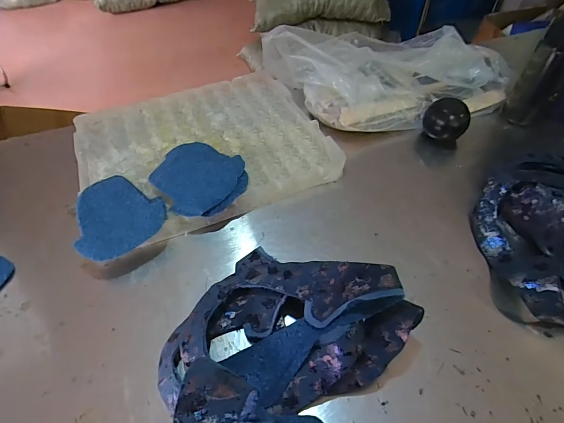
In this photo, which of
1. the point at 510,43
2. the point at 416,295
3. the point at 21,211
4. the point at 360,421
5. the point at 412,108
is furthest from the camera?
the point at 510,43

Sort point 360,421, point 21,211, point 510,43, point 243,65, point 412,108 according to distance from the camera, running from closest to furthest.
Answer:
point 360,421, point 21,211, point 412,108, point 510,43, point 243,65

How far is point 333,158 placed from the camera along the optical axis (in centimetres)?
60.3

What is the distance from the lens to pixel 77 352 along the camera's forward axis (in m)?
0.419

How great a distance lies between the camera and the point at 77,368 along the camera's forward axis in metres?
0.407

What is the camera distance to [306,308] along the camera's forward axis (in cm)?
39.5

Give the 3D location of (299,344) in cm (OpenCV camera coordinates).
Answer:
(2.0, 15.5, 38.6)

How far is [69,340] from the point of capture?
1.411ft

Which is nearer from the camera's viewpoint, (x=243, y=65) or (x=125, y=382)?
(x=125, y=382)

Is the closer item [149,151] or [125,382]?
[125,382]

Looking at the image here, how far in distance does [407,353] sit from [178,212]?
1.224ft

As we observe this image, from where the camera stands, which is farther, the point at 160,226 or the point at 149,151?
the point at 149,151

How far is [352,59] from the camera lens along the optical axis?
31.32 inches

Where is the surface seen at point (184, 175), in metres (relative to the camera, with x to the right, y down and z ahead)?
(-0.166, -0.062, 0.567)

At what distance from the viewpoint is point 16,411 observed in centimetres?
37.9

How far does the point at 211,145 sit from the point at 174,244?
23.2cm

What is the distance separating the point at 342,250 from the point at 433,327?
15.8cm

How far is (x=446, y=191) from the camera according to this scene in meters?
0.590

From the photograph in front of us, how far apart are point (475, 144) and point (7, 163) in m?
0.948

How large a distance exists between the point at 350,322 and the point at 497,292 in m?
0.250

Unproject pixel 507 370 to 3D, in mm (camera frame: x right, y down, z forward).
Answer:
(266, 188, 392)

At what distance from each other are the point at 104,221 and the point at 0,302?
0.575ft

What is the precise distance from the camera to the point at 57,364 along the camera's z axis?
1.345 ft
